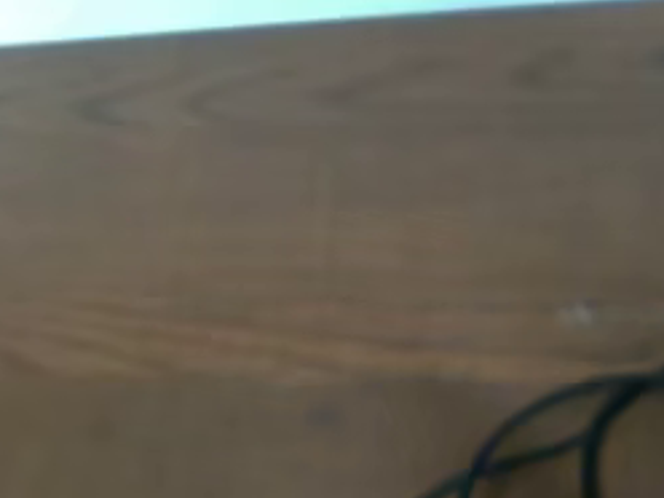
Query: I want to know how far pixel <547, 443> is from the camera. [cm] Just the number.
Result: 40.2
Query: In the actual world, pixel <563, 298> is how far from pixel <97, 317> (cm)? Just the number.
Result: 25.8
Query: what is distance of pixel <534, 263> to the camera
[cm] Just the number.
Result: 47.7
